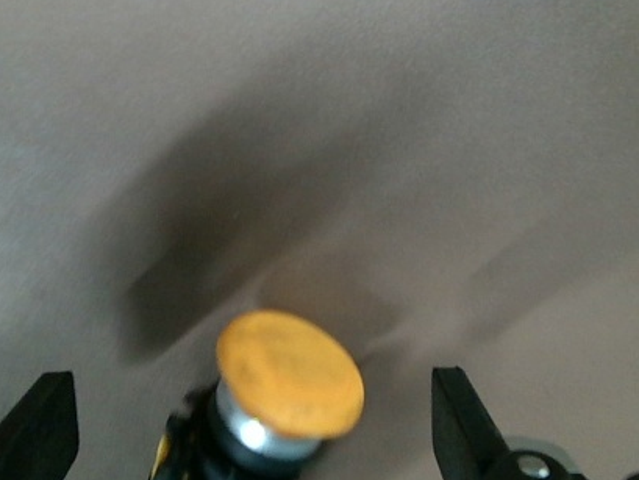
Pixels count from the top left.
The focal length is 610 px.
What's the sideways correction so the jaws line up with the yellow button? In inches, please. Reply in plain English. Centering the tool tip on the yellow button calls for a sideways translation of 0.4 in to the right.
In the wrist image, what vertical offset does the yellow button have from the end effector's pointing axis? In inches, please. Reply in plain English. To line the gripper up with the yellow button in its own frame, it must move 0.4 in up.
